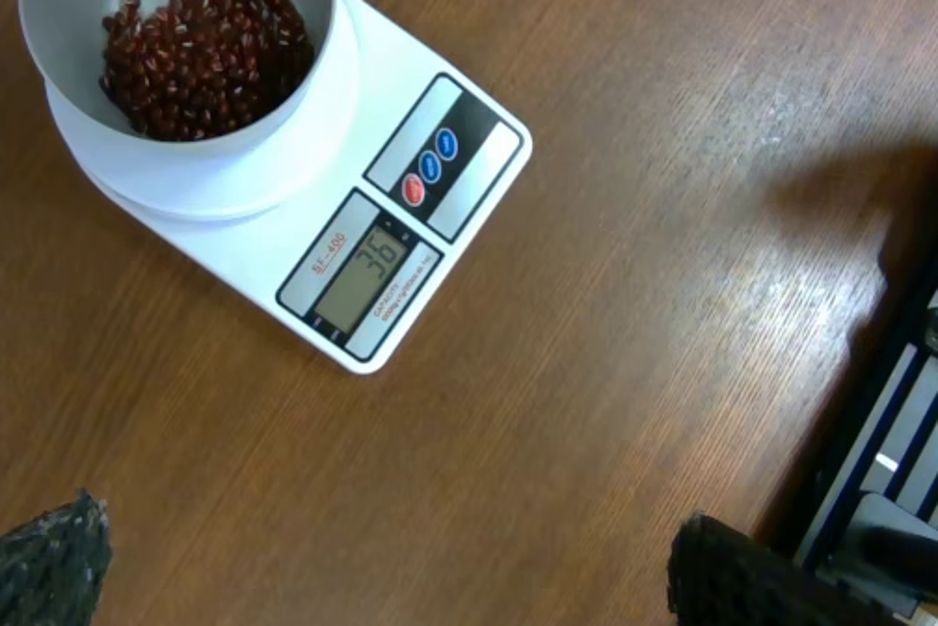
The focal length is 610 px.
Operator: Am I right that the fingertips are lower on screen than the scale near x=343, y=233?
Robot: Yes
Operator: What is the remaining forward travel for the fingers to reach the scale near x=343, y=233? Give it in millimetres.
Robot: ~214mm
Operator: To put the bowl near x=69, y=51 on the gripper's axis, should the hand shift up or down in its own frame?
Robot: Up
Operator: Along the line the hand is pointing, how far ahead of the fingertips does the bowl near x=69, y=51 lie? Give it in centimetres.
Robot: ~20.2cm
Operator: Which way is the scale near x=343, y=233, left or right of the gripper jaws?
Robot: Left
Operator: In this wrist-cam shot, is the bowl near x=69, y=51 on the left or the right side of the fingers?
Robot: Left
